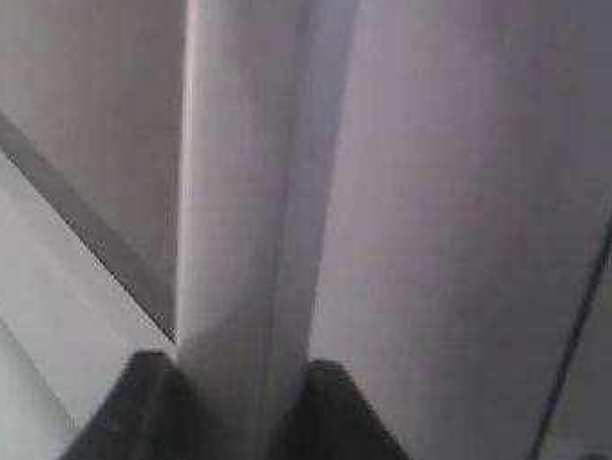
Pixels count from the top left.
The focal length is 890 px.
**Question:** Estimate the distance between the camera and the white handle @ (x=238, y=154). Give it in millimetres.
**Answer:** 95 mm

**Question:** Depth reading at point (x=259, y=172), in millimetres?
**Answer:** 96 mm

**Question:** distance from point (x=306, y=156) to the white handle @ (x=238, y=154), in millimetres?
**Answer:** 7 mm

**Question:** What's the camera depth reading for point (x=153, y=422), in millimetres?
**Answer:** 96 mm

